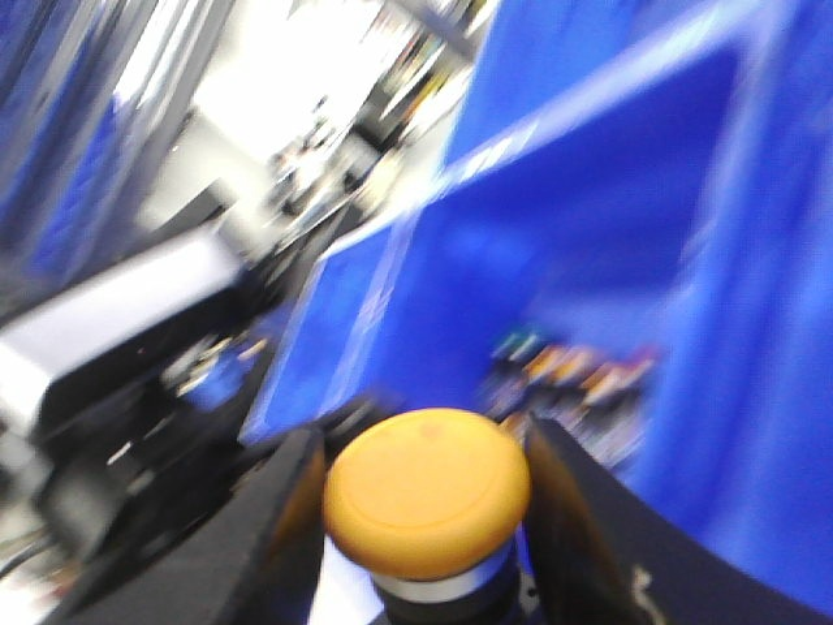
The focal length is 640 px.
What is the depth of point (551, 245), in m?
0.633
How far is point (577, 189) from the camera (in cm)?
49.7
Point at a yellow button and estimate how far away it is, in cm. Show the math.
Location: (426, 494)
Edges: (324, 494), (529, 494)
Size in pixels = 529 − 324 = 205 px
Physical size ≈ 3.4 cm
Distance = focal length × physical size ÷ size in pixels = 640 × 3.4 ÷ 205 = 10.6 cm
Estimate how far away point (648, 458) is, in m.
0.244
